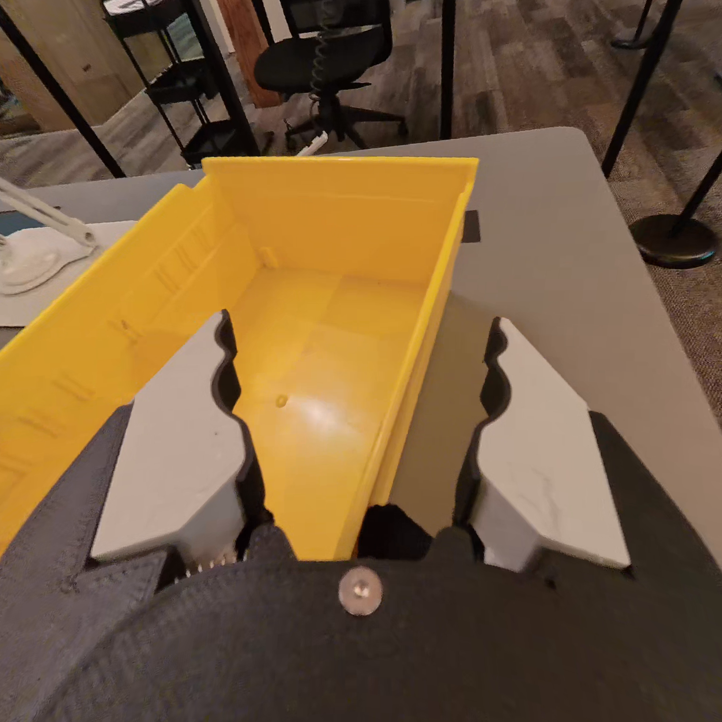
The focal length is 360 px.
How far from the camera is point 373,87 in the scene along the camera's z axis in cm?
225.7

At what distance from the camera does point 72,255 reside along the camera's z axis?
413 millimetres

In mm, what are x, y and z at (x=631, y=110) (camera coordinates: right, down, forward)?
(640, -596, 815)

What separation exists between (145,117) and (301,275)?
3.391 meters

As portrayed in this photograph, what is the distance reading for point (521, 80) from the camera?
1954mm

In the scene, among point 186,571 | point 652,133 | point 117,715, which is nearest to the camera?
point 117,715

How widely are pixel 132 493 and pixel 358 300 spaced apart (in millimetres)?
247

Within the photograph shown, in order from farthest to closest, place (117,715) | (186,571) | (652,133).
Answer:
(652,133) > (186,571) > (117,715)

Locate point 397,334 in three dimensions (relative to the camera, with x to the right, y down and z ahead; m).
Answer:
(0.028, -0.021, 0.272)

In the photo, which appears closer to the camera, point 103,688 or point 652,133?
point 103,688

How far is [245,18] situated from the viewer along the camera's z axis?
6.469ft

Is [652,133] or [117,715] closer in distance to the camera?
[117,715]

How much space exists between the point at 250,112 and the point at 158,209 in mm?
2739

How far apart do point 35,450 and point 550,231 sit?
40.0cm

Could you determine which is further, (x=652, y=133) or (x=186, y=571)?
(x=652, y=133)

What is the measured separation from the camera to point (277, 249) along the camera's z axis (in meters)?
0.319

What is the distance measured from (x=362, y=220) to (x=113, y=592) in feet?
0.841

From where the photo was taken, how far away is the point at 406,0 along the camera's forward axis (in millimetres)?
3255

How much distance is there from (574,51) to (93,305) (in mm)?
2946

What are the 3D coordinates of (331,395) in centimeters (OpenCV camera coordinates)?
(-2.1, 2.3, 25.3)

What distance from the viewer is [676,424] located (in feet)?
0.675

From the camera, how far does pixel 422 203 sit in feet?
0.772

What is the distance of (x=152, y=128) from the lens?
252.8 cm
